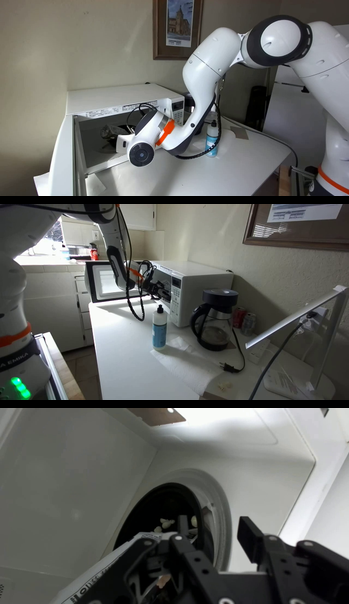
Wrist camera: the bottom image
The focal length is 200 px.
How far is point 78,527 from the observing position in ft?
1.374

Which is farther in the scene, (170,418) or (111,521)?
(111,521)

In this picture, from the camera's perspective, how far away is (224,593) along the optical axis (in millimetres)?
73

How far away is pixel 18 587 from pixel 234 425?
416mm

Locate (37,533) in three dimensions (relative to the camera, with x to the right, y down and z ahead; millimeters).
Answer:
(-265, 50, 383)

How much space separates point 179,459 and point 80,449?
192 mm

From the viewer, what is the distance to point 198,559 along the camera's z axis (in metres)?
0.098

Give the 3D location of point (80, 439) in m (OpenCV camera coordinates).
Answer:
(-0.182, -0.129, 0.381)

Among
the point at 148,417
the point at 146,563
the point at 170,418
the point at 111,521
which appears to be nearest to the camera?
the point at 146,563

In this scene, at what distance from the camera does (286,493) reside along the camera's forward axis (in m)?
0.208

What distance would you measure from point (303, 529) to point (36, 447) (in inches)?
16.64

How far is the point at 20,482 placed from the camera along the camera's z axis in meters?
0.351

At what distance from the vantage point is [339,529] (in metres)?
0.205

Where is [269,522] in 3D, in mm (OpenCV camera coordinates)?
(99, 16, 211)

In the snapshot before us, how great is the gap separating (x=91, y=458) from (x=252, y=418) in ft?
1.062

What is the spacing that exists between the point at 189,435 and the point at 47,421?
0.835 feet

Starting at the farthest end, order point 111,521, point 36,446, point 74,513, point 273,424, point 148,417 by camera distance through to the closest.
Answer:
1. point 111,521
2. point 74,513
3. point 36,446
4. point 148,417
5. point 273,424

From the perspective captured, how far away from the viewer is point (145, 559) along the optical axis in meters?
0.106

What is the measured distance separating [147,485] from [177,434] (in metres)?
0.145

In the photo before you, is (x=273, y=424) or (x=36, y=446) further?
(x=36, y=446)

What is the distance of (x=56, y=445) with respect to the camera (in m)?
0.365

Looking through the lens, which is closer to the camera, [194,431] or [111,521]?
[194,431]

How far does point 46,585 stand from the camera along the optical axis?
0.373 meters
